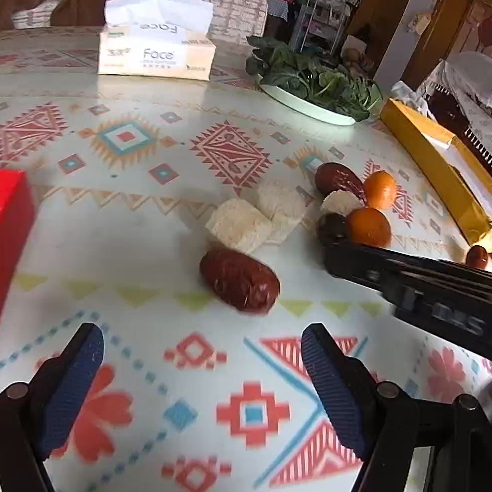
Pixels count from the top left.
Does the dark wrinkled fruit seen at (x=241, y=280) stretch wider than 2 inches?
no
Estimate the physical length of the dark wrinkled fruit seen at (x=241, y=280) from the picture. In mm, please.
43 millimeters
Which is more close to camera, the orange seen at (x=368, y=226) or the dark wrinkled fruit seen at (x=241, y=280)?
the dark wrinkled fruit
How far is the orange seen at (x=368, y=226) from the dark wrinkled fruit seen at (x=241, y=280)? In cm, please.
11 centimeters
